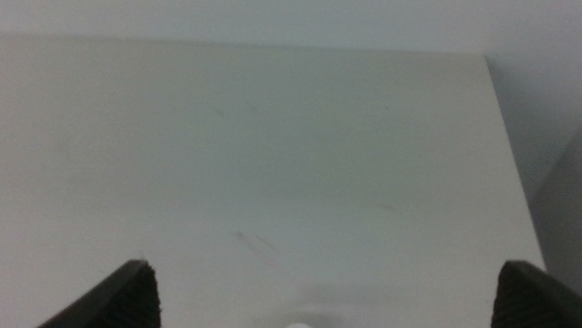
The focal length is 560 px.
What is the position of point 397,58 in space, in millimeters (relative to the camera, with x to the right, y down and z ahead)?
(107, -106, 558)

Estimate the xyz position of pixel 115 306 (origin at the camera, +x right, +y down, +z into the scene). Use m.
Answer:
(-0.029, 0.024, 0.094)

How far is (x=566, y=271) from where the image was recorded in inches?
26.80

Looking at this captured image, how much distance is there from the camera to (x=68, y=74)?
0.523 meters

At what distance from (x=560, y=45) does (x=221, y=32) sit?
1.108ft

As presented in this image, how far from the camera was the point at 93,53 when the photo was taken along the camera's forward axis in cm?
54.1

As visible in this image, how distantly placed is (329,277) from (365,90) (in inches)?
7.79

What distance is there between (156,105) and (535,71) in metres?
0.389

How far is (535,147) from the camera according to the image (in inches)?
27.21

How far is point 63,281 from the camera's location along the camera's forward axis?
40.3 cm

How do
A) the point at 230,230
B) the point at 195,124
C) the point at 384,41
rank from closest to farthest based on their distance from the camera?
the point at 230,230, the point at 195,124, the point at 384,41

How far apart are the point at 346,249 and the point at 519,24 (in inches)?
11.36

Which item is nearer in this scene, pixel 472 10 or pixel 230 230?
pixel 230 230

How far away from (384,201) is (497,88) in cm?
24.0

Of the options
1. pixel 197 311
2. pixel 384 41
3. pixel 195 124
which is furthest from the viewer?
pixel 384 41

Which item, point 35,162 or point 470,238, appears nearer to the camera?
point 470,238

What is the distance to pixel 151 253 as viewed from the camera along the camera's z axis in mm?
418

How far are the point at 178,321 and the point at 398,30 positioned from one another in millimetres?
336

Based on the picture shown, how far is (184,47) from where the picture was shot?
555 millimetres

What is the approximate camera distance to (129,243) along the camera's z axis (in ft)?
1.387

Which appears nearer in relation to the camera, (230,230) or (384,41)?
(230,230)

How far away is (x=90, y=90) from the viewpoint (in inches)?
20.29

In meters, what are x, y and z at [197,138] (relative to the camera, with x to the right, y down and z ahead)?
(-0.082, -0.023, 0.486)
